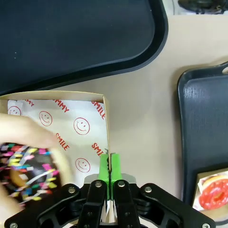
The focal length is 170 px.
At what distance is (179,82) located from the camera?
0.259m

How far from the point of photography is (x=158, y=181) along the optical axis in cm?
34.2

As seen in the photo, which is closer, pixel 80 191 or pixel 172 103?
pixel 80 191

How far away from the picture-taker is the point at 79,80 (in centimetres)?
28.5

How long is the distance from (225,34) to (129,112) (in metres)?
0.249

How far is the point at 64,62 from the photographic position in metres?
0.291

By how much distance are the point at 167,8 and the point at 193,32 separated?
65 mm

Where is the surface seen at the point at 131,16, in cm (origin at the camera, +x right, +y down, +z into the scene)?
(3.2, -16.8, 26.5)

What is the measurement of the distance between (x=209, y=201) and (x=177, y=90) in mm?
256

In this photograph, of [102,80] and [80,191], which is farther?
[102,80]

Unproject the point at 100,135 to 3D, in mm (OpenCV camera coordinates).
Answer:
(-13, 19, 156)

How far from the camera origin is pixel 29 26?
276 millimetres

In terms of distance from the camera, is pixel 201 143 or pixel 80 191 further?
pixel 201 143

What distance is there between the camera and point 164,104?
30.1cm

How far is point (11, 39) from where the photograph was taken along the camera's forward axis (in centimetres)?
28.3

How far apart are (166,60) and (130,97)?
0.090m

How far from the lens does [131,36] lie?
27.4cm

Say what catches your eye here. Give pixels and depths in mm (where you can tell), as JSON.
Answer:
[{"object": "paper-lined box", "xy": [79, 124], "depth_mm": 156}, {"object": "sprinkled donut", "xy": [25, 168]}]
